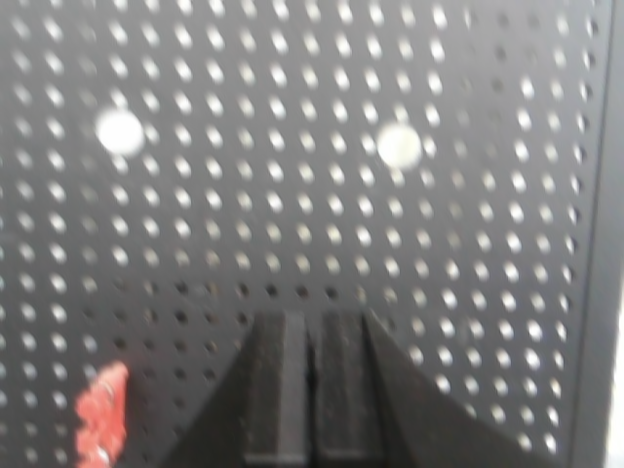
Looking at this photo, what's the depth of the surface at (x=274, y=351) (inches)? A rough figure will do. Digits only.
4

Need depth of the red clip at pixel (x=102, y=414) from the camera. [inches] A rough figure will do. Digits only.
9

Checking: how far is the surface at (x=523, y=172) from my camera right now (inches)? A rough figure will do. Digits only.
10

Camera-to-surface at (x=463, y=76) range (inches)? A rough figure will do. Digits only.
10

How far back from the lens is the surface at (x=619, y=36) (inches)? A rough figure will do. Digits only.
10

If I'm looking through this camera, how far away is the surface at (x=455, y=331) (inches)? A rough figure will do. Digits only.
10

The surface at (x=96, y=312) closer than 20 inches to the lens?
Yep

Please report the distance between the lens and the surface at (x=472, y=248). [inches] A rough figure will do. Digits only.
10

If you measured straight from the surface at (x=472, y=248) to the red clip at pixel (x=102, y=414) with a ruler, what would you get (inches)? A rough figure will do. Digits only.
8

